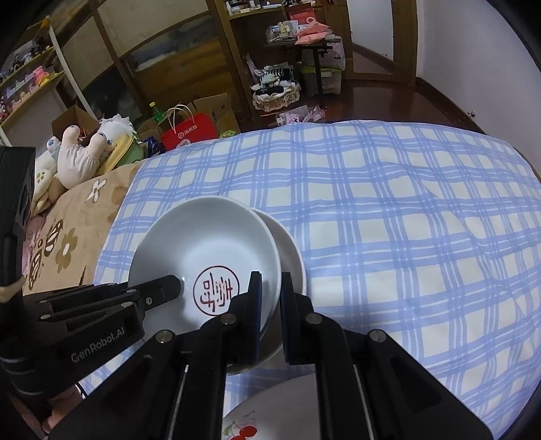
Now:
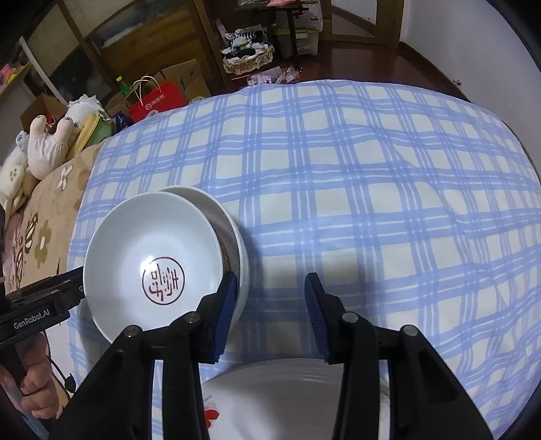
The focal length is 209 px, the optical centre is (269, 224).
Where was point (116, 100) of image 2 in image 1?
[148, 125]
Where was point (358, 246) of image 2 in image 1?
[397, 267]
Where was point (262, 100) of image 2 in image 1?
[304, 137]
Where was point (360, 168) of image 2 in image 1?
[395, 201]
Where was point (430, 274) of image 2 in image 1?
[458, 290]
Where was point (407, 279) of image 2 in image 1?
[438, 295]
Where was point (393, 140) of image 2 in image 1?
[420, 176]
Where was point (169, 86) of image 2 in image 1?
[201, 117]
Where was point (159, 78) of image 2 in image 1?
[191, 108]
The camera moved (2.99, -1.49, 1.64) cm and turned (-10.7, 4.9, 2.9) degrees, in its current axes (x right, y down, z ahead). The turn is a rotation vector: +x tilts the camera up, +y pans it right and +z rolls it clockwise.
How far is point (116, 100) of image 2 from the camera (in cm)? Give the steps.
Match in image 1: (148, 125)
Lens distortion: too large to triangulate
Depth ~ 69.9 cm
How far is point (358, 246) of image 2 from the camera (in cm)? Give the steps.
Match in image 1: (397, 267)
Lens distortion: too large to triangulate
Depth ~ 15.8 cm
